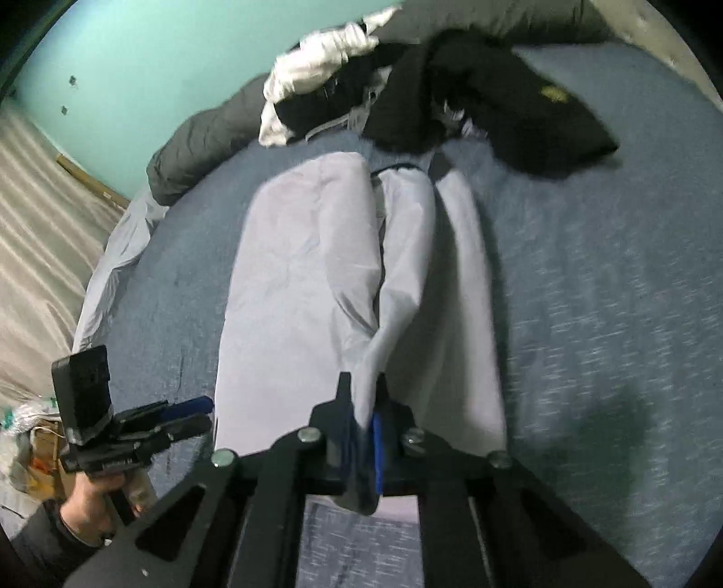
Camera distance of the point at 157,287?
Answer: Its depth is about 23.4 in.
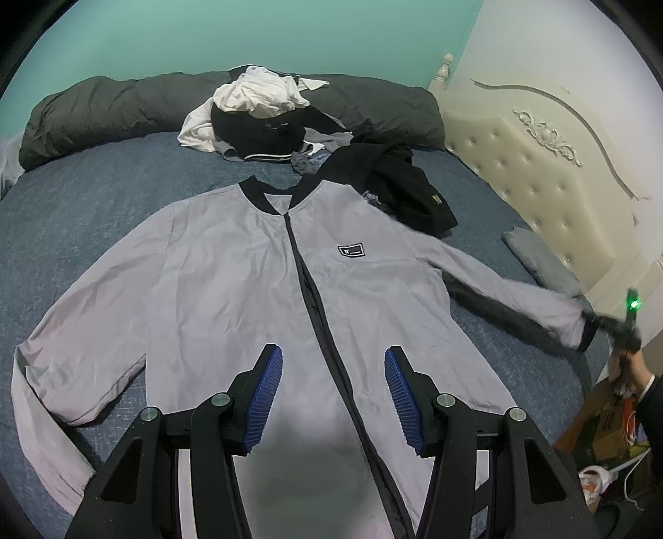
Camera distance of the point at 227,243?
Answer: Its depth is about 13.5 in.
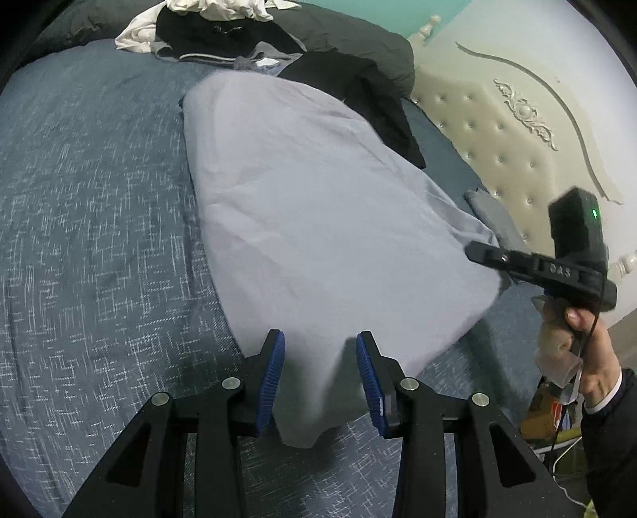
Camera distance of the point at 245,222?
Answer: Its depth is about 5.6 in.
